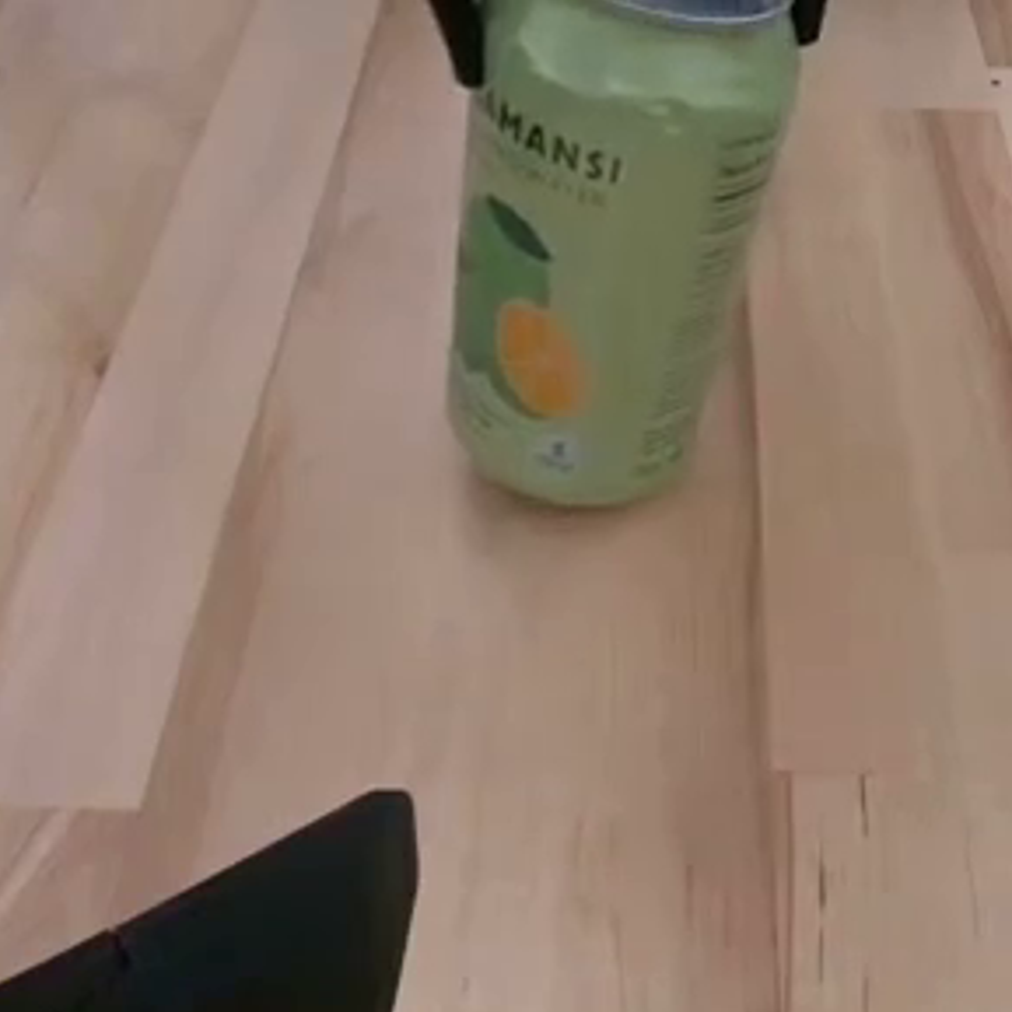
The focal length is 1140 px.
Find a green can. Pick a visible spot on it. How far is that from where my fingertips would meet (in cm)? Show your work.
Where the fingertips would meet: pixel (788, 829), depth ≈ 10.9 cm
Green can: pixel (632, 103), depth ≈ 20.7 cm
Ahead = object depth - fingertip depth = 20.7 - 10.9 = 9.8 cm
Right of the fingertips ≈ -1.9 cm
Down from the fingertips ≈ -11.6 cm
Straight-line distance = √(ahead² + right² + down²) = √(9.8² + (-1.9)² + (-11.6)²) = 15.3 cm
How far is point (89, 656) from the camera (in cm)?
26.7
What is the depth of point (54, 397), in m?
0.312
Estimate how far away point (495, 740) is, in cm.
25.9
